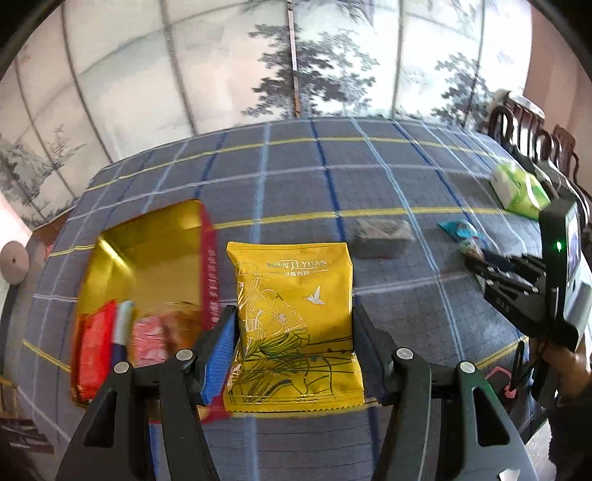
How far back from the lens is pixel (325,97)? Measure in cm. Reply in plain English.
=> From the viewpoint of this photo, pixel (325,97) is 81.5 cm away.
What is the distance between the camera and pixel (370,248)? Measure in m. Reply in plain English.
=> The camera sees pixel (370,248) at a depth of 0.227 m.
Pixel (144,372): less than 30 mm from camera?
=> no
